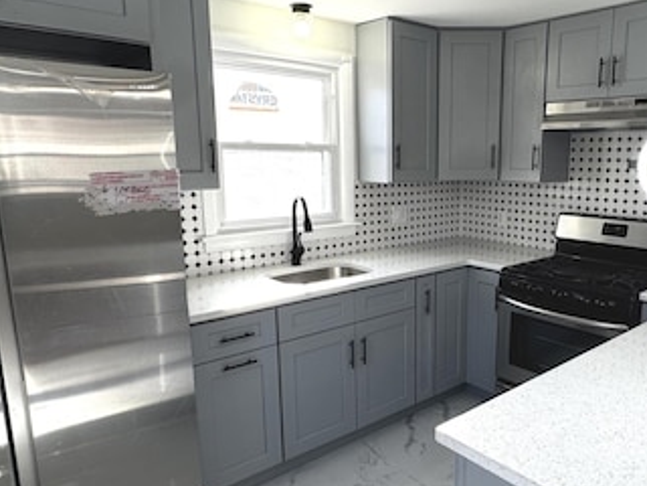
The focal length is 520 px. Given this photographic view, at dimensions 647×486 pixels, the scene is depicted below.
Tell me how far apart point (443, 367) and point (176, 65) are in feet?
7.00

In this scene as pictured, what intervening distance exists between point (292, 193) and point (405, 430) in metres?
1.51

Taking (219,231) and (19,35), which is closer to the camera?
(19,35)

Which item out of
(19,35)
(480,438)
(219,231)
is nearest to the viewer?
(480,438)

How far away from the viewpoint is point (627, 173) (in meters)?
2.73

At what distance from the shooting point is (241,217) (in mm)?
2972

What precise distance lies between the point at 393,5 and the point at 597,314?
1.84 metres

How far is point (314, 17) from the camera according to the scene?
9.67ft

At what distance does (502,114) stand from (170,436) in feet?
8.03

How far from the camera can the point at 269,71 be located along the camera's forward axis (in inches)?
117

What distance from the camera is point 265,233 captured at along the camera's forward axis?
3.00m

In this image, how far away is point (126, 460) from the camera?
1897mm

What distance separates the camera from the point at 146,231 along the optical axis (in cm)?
184

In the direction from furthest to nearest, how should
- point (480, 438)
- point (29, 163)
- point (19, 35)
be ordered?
1. point (19, 35)
2. point (29, 163)
3. point (480, 438)

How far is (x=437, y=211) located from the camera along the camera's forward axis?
3.69 m

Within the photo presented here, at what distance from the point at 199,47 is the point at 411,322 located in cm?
171

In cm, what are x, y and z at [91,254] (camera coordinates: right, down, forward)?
(-68, 4, 176)

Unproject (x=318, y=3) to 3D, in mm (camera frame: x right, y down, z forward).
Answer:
(2, -1197, 2682)

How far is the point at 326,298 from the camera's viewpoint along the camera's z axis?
2.56 metres

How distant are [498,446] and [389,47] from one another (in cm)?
237

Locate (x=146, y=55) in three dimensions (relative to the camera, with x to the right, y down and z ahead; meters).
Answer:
(-0.62, -0.69, 2.10)

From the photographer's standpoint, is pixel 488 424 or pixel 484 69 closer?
pixel 488 424

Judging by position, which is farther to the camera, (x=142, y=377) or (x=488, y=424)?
(x=142, y=377)
